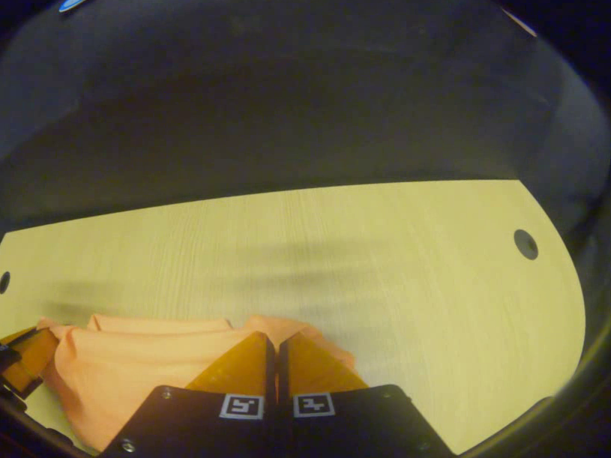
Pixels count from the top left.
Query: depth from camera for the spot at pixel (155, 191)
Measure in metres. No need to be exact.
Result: 0.25 metres.
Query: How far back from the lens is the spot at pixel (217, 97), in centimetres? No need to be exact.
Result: 17 centimetres.
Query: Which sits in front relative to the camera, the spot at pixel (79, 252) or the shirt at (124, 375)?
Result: The shirt at (124, 375).
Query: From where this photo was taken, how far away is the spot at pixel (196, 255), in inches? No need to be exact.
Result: 9 inches.
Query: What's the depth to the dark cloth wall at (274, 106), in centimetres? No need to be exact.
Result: 20 centimetres.
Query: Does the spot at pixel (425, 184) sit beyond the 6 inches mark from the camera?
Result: Yes.
